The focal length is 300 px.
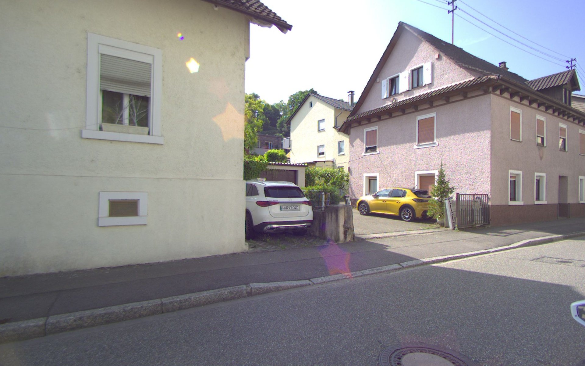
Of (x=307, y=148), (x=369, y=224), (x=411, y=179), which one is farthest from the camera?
(x=307, y=148)

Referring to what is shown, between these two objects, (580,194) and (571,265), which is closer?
(571,265)

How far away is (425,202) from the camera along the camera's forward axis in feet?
43.5

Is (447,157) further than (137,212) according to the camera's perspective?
Yes

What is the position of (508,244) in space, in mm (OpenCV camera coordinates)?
(6340, 1689, 8915)

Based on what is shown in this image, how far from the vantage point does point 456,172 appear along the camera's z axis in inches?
524

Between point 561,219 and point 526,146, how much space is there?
3.76 meters

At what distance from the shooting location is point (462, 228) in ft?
36.0

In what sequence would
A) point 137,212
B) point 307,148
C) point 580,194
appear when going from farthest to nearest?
point 307,148
point 580,194
point 137,212

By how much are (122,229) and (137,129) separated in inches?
73.7

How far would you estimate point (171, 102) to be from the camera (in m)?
6.14

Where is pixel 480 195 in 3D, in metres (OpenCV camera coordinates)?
(7.68, 0.42, 12.39)

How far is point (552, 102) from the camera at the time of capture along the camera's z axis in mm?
14675

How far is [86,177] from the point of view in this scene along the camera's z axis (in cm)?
539

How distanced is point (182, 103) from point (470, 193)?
1083 centimetres

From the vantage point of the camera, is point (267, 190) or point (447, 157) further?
point (447, 157)

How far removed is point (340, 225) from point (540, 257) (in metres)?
4.74

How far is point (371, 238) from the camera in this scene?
8730mm

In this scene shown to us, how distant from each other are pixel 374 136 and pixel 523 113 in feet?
22.8

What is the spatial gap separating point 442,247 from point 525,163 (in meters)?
9.42

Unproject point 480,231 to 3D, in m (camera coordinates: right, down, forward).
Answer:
(6.51, 1.54, 10.53)

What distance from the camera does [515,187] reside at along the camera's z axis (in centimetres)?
1370

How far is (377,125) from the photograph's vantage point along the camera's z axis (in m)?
17.2
